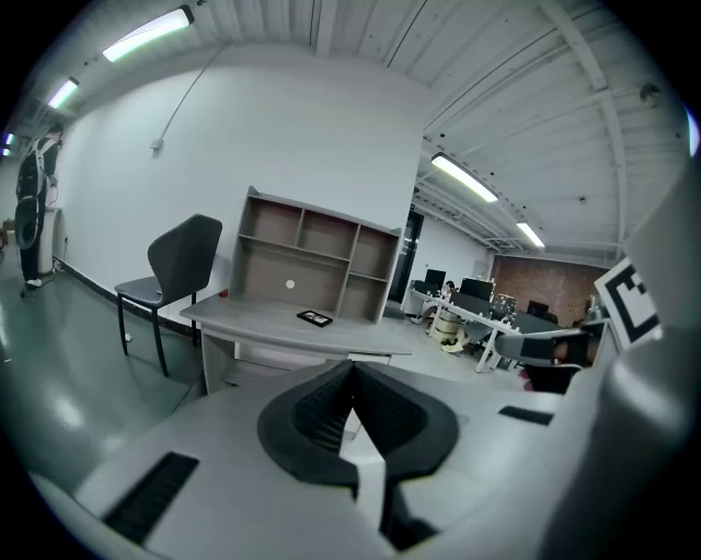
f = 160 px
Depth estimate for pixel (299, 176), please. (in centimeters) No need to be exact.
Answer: 88 cm
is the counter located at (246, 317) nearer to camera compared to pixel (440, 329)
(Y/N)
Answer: Y
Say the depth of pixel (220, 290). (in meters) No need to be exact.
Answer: 0.88 m
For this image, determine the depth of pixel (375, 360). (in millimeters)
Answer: 684 mm
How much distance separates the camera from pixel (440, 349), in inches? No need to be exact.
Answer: 101 in
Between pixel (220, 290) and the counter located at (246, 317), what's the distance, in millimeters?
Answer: 451 mm
